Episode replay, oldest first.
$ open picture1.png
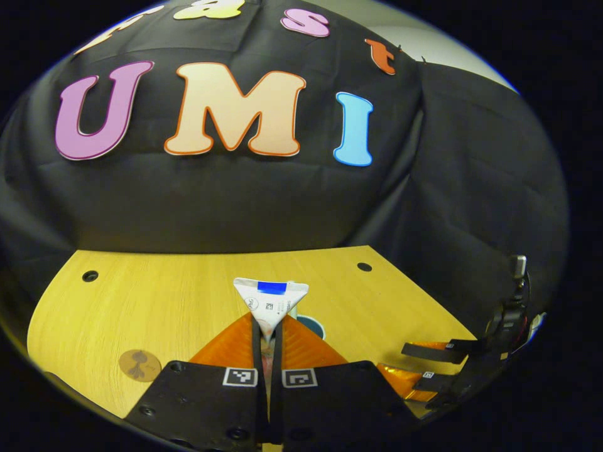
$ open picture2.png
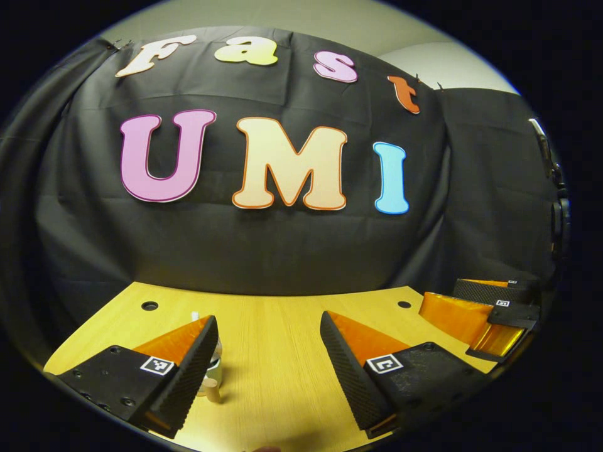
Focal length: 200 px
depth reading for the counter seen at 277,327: 46.1 cm
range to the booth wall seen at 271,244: 56.7 cm
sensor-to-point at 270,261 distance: 57.9 cm
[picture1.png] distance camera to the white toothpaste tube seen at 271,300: 12.5 cm
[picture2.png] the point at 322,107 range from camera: 53.2 cm
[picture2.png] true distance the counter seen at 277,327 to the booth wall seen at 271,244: 26.0 cm
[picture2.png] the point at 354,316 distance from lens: 54.1 cm
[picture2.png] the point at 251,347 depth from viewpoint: 35.5 cm
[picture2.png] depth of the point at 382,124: 60.7 cm
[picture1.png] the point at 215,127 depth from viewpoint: 39.8 cm
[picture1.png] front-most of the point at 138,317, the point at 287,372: The point at 287,372
